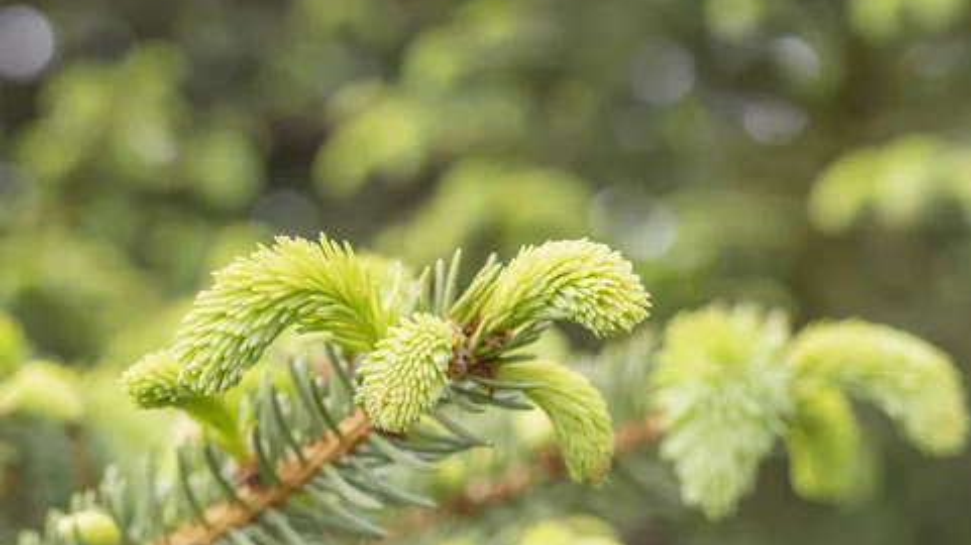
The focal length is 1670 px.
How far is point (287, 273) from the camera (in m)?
0.283
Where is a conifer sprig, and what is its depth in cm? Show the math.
Pixel: (279, 307)
Edge pixels: (172, 350), (374, 273)
Size in pixels = √((374 - 172)² + (350 - 273)²) = 216 px
Physical size ≈ 3.7 cm
Depth = focal length × physical size / size in pixels = 1670 × 3.7 / 216 = 28.6 cm
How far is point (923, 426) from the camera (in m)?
0.353
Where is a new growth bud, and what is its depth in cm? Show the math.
Pixel: (406, 372)
Edge pixels: (378, 426), (437, 317)
Size in pixels = √((437 - 378)² + (426 - 317)²) = 124 px
Physical size ≈ 2.1 cm
Depth = focal length × physical size / size in pixels = 1670 × 2.1 / 124 = 28.3 cm
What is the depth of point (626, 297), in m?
0.282
